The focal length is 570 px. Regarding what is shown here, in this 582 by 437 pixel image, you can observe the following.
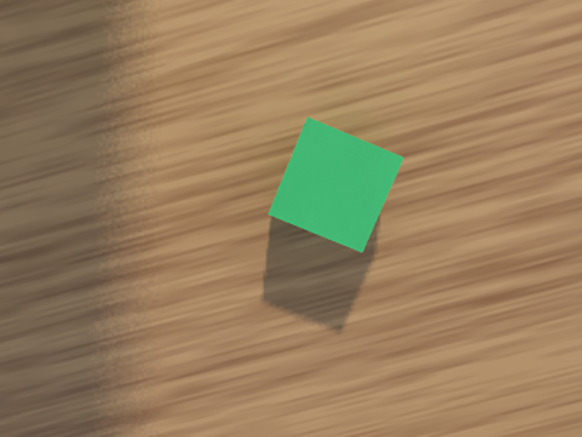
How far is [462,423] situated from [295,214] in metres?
0.10

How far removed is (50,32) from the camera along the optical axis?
0.615 feet

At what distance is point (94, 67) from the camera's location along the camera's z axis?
0.619 feet

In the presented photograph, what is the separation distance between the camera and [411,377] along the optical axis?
0.20 m

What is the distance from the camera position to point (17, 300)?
0.20 m

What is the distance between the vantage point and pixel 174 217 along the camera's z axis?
195 mm

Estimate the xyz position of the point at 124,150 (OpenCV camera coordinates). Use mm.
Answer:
(-55, -22, 192)

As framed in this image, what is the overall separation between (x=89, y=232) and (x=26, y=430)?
0.08 m

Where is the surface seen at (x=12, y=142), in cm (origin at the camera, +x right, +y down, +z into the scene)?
(-9.3, -2.5, 19.2)

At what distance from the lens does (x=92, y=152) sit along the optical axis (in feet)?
0.63

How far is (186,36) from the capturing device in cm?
18.7

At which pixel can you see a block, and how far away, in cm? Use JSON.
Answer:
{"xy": [335, 184], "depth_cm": 16.3}

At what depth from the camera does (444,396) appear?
0.665 ft
